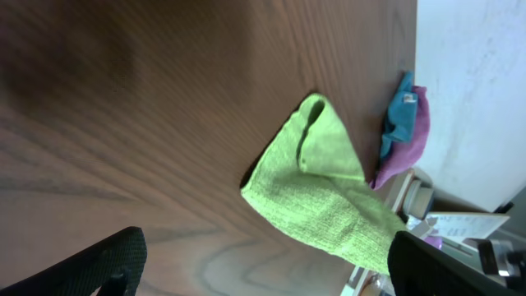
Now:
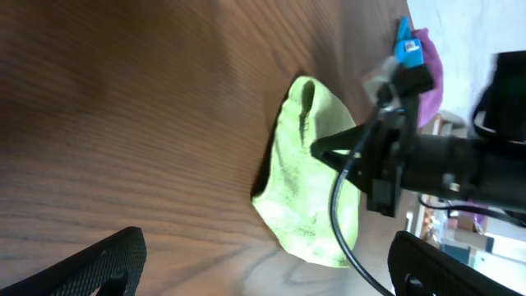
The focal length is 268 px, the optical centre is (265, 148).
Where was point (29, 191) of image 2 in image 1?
[63, 105]
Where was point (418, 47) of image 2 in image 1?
[415, 101]
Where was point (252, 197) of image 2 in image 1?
[241, 186]
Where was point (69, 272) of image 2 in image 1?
on the gripper
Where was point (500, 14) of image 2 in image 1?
[487, 96]
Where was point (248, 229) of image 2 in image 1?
[228, 213]
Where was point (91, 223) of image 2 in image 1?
[102, 155]
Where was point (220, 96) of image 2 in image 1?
[245, 82]
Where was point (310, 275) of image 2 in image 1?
[265, 279]
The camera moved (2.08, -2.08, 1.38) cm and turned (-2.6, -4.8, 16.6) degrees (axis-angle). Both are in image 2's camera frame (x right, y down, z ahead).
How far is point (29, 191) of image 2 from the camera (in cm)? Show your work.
Same point in image 1: (63, 105)
Lens distortion: small
Corrected for the turn = (63, 105) rotated by (2.6, 4.8, -16.6) degrees = (90, 149)
Shift in x = 90 - 29 = 61 px
Pixels from centre = 90 - 265 = -175 px
Depth = (focal length * move right - pixels from centre * move ahead) / shift = (268 * 2.08 - (-175) * 1.38) / 61 = (557.44 - (-241.5)) / 61 = 798.94 / 61 = 13.1 cm
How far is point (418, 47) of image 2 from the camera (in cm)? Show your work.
Same point in image 1: (415, 101)
Lens distortion: small
Corrected for the turn = (415, 101) rotated by (2.6, 4.8, -16.6) degrees = (425, 39)
Shift in y = 39 - 47 = -8 px, too small to triangulate
Estimated depth ≈ 54.3 cm
